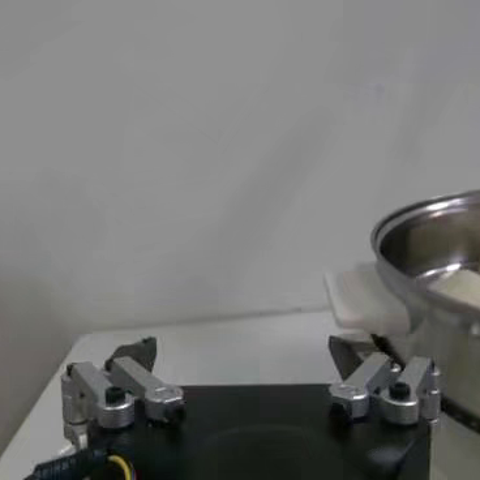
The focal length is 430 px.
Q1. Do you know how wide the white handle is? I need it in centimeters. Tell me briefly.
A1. 4.0 cm

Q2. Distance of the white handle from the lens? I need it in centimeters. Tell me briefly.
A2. Maybe 27.9 cm.

